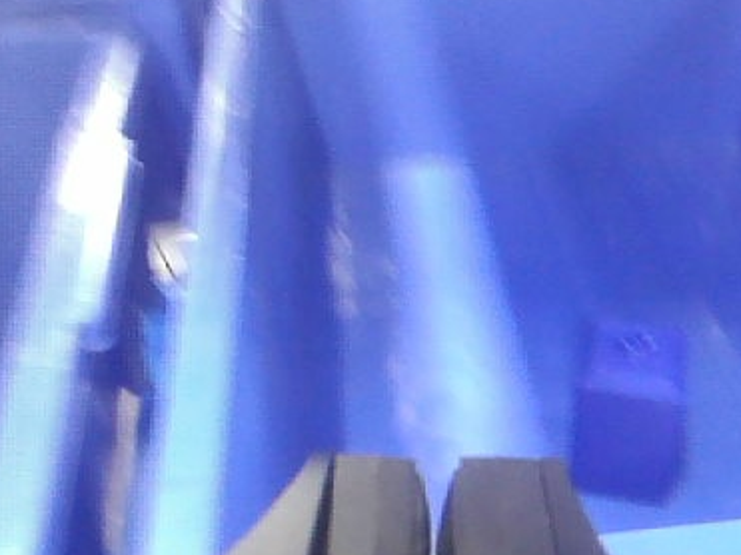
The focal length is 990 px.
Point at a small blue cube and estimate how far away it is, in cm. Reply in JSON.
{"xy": [628, 408], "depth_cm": 41.2}
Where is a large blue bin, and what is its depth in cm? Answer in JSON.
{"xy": [700, 116], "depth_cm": 66.8}
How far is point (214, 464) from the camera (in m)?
0.267
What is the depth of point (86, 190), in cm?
38.1
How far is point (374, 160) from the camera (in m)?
0.673
